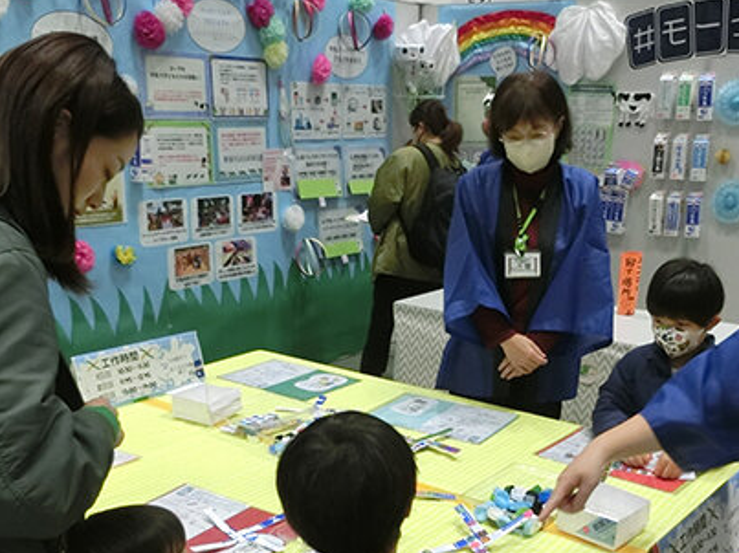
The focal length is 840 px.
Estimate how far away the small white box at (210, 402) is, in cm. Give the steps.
Edge pixels: (170, 404), (242, 404)
Actual span ≈ 18.0 cm
Apparent span = 242 - 170 = 72 px
Depth = focal length · actual span / apparent span = 840 · 18.0 / 72 = 210.0 cm
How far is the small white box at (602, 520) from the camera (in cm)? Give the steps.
Edge pixels: (557, 513), (628, 543)
Actual span ≈ 14.5 cm
Apparent span = √((628 - 557)² + (543 - 513)²) = 77 px
Depth = focal length · actual span / apparent span = 840 · 14.5 / 77 = 158.2 cm
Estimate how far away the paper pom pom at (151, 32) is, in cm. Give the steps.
Edge pixels: (149, 10), (149, 50)
Actual span ≈ 15.9 cm
Apparent span = 50 - 10 = 40 px
Depth = focal length · actual span / apparent span = 840 · 15.9 / 40 = 333.9 cm
